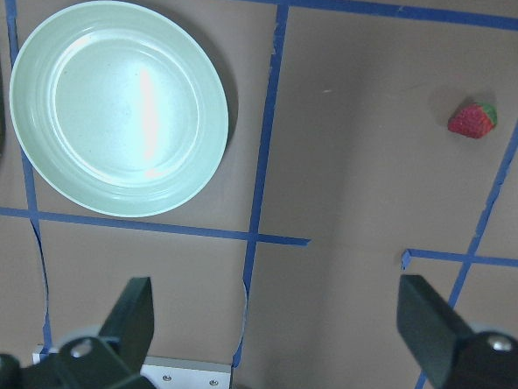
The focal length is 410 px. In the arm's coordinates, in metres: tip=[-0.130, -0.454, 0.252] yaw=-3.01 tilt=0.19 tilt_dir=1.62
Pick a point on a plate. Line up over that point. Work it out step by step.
Plate: pixel (120, 112)
Going straight down, the gripper lands at: (265, 126)
Error right in the picture ≈ -0.136 m
Error up in the picture ≈ 0.017 m
Picture right, in the arm's axes = (cos(yaw), sin(yaw)) = (cos(-3.01), sin(-3.01)) = (-0.991, -0.131)
Picture up, in the arm's axes = (-sin(yaw), cos(yaw)) = (0.131, -0.991)
Move = error right × picture right + error up × picture up = -0.136 × (-0.991, -0.131) + 0.017 × (0.131, -0.991) = (0.137, 0.001) m
Goal = tip + move = (-0.130, -0.454) + (0.137, 0.001) = (0.007, -0.453) m
Distance to move = √(0.137² + 0.001²) = 0.137 m
Already lined up (within 0.02 m)? 0.137 ≥ 0.02, so no
